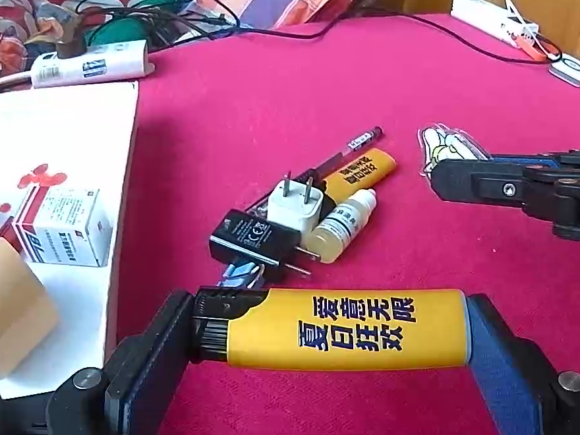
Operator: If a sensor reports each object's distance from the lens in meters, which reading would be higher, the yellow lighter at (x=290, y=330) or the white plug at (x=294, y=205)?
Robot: the white plug
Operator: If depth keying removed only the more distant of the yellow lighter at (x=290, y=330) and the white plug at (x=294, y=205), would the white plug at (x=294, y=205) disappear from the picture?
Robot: yes
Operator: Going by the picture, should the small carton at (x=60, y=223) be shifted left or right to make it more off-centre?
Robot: left
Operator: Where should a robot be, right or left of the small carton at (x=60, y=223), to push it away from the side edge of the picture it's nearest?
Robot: left
